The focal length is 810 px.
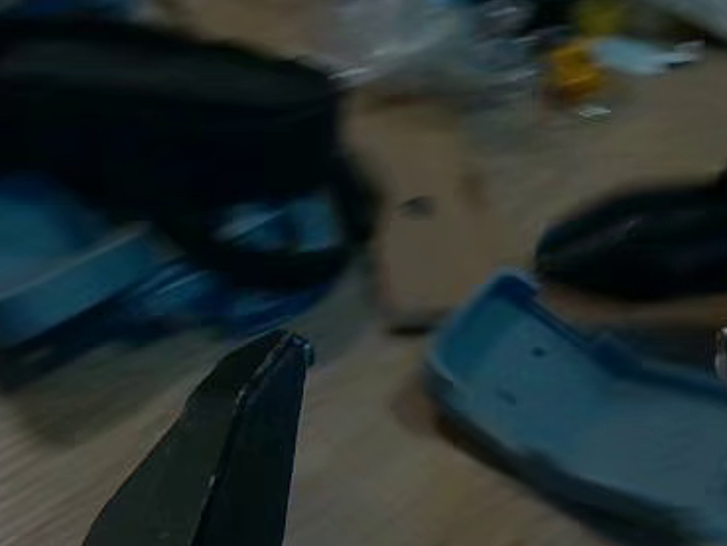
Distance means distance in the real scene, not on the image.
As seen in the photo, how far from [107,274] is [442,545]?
0.110m

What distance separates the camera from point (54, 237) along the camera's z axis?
0.251 m

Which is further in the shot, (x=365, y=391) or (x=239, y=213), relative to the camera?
(x=239, y=213)

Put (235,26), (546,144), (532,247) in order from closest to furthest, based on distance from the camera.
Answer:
(532,247), (546,144), (235,26)

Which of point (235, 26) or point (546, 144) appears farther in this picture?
point (235, 26)

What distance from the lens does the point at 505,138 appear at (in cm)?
32.4

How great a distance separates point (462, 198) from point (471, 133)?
0.194 ft

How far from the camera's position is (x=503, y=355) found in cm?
22.8

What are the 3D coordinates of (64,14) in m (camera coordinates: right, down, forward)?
(-0.111, -0.097, 0.306)

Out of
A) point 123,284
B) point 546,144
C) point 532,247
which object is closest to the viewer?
point 123,284

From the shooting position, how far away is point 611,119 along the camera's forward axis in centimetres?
34.4

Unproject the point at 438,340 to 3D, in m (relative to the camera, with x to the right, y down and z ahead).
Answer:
(0.021, 0.018, 0.220)

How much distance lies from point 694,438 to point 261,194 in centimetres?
15.0

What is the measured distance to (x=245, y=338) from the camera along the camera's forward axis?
0.235m

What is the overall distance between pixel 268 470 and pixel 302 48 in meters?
0.291

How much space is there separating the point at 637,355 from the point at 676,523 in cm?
5.4

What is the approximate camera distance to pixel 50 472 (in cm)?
19.9

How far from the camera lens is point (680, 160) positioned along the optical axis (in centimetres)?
32.2

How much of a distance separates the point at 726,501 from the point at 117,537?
0.163 m

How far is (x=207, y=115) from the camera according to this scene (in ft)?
0.794

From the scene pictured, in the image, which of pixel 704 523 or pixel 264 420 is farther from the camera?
pixel 704 523

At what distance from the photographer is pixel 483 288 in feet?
0.770

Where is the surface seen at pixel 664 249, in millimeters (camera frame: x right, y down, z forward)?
(87, -7, 221)
